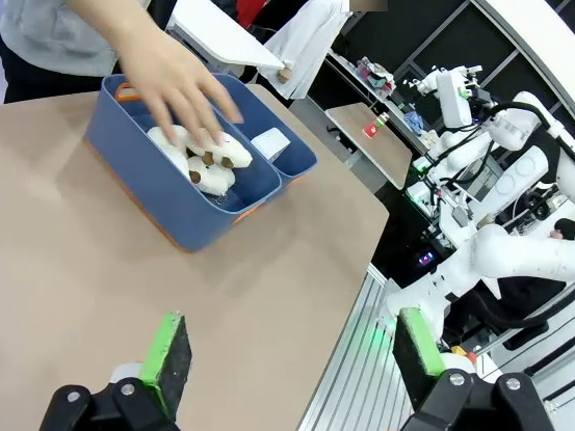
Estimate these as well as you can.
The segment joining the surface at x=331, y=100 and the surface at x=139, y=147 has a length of 399.2 centimetres.
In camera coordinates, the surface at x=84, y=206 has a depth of 42.1 centimetres.
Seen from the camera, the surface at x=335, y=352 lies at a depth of 76.8 centimetres.
